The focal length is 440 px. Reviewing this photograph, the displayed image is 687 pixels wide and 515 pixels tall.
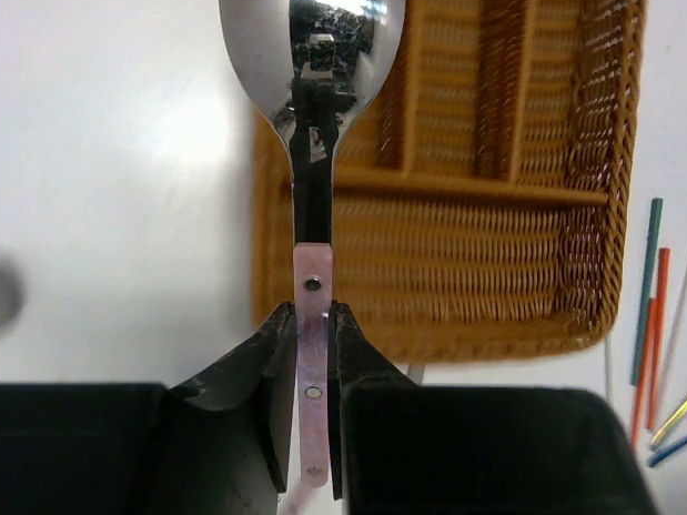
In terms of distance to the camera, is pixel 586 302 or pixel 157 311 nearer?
pixel 157 311

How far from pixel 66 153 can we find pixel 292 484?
304mm

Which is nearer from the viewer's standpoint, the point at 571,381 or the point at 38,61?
the point at 38,61

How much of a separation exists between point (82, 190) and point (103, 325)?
9.7cm

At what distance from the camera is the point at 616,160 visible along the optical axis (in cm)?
34.8

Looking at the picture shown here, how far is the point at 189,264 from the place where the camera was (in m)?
0.320

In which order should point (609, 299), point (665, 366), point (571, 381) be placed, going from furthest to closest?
1. point (665, 366)
2. point (571, 381)
3. point (609, 299)

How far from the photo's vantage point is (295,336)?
0.420 ft

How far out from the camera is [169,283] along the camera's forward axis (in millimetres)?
317

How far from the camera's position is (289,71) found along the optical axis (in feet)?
0.416

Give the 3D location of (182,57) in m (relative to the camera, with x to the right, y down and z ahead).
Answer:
(-0.116, -0.144, 0.309)

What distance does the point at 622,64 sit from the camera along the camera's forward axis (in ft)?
1.140

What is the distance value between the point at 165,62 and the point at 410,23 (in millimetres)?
173

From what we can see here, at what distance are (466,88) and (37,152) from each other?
325 mm

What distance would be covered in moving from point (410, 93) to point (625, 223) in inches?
8.13

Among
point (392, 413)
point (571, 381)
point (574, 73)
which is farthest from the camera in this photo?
point (571, 381)

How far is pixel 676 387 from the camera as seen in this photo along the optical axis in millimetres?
461

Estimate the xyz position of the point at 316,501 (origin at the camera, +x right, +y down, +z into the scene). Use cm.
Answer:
(-2.2, 20.4, 35.9)

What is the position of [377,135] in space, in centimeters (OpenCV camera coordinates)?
(2.6, -9.4, 33.9)

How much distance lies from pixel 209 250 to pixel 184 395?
26.9 centimetres

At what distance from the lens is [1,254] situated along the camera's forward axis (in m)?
0.286

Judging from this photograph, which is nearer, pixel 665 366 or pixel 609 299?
pixel 609 299

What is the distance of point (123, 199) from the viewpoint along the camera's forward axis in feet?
1.000
